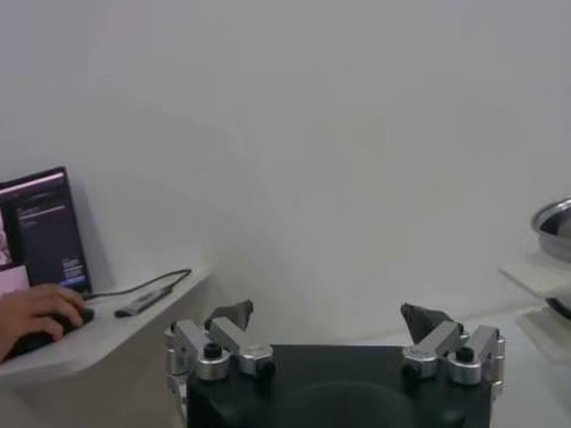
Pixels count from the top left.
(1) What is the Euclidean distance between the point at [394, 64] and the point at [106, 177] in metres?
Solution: 0.577 m
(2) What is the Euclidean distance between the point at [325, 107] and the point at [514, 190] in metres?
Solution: 0.350 m
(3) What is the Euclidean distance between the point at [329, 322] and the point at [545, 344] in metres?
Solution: 0.432 m
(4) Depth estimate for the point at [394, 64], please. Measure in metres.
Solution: 0.627 m
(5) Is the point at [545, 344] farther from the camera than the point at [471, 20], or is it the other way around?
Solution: The point at [471, 20]
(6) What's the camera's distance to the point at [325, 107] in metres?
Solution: 0.661 m
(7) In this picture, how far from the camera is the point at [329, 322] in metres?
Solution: 0.710 m
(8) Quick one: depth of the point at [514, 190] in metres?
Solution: 0.612 m
